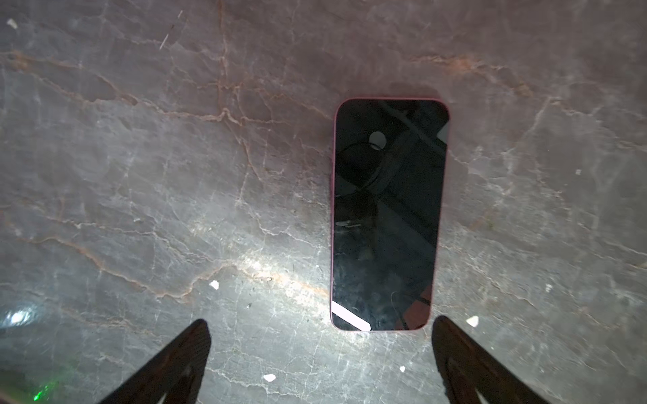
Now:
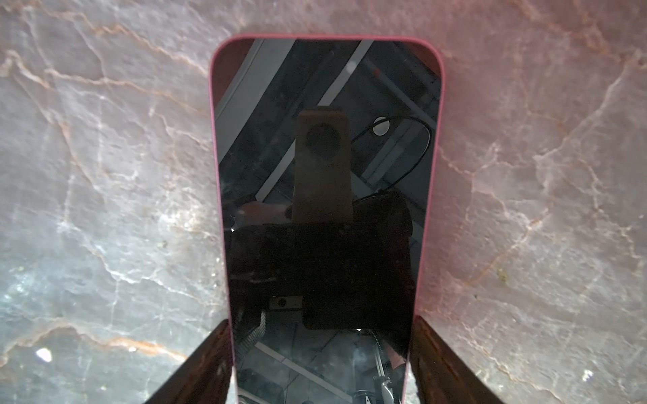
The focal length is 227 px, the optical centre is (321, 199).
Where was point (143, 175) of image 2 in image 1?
[286, 171]
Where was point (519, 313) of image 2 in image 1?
[502, 247]
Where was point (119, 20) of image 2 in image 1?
[282, 91]
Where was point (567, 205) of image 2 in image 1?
[523, 179]
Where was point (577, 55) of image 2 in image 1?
[518, 99]
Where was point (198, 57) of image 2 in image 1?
[321, 108]
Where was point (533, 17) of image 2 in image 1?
[493, 81]
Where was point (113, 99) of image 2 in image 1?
[274, 130]
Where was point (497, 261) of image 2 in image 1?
[486, 214]
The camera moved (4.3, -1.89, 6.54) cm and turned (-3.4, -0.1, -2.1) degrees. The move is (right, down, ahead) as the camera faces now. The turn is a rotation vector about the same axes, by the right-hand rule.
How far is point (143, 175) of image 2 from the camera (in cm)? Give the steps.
Same point in image 1: (286, 171)
Lens distortion: small
Without the rotation = (286, 171) rotated by (3.4, 0.1, 2.1) degrees = (287, 156)
Shift in x = 287 − 143 = 144 px
Pixels from centre = 287 − 321 = -34 px
Depth = (focal length × move right − pixels from centre × move ahead) / shift = (227 × 4.3 − (-34) × 6.54) / 144 = (976.1 − (-222.36)) / 144 = 1198.46 / 144 = 8.3 cm
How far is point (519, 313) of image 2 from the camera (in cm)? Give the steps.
Same point in image 1: (502, 247)
Lens distortion: small, but non-square pixels can throw off triangulation
Depth by eye ≈ 9.7 cm
